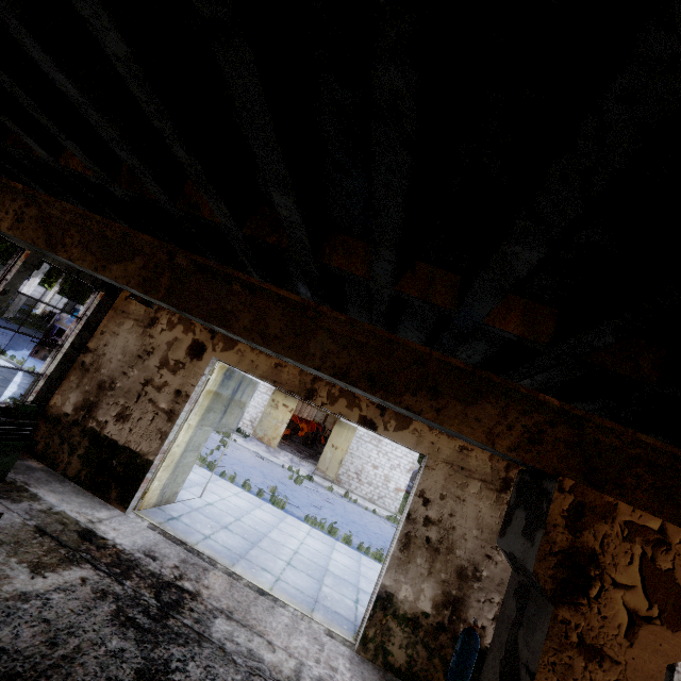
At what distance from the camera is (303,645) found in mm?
6016

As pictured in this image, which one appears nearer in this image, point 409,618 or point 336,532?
point 409,618

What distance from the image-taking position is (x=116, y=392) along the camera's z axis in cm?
834

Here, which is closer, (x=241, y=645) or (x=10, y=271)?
(x=241, y=645)

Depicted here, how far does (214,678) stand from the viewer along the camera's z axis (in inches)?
179

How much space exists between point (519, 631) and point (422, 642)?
6.04 metres

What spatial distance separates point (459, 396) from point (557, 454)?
661mm

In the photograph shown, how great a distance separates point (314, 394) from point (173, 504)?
209 inches

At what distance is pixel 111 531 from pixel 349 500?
16.0 meters

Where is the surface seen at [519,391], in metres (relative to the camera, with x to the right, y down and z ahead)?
(1.08, 0.30, 2.05)

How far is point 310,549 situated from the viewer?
1066cm

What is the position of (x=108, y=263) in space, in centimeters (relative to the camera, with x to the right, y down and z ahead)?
(-187, -62, 273)

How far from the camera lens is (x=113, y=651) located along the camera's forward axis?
168 inches

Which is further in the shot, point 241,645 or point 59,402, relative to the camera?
point 59,402

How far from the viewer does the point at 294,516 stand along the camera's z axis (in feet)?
43.0

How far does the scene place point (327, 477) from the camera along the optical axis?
25031 millimetres

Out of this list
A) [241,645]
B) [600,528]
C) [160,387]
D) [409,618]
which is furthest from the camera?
[160,387]

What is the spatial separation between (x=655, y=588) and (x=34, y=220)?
16.2 ft

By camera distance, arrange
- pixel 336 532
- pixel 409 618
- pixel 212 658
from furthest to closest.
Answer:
pixel 336 532 → pixel 409 618 → pixel 212 658

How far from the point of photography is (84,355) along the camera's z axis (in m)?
8.69

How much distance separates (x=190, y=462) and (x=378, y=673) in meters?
6.22

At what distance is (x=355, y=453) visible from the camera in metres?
25.3

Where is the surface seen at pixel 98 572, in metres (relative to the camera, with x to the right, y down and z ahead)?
(-3.87, 3.72, 5.45)
